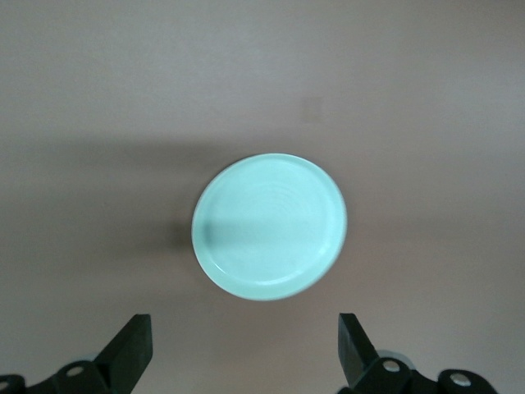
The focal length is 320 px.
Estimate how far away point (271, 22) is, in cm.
32.2
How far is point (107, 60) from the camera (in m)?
0.302
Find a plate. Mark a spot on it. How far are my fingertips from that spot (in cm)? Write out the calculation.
Where the fingertips would meet: at (245, 320), depth ≈ 16.4 cm
Plate: at (268, 225), depth ≈ 39.0 cm
Ahead = object depth − fingertip depth = 39.0 − 16.4 = 22.6 cm
Right of the fingertips ≈ 1.5 cm
Down from the fingertips ≈ -3.2 cm
Straight-line distance = √(ahead² + right² + down²) = √(22.6² + 1.5² + (-3.2)²) = 22.9 cm
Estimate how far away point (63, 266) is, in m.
0.354
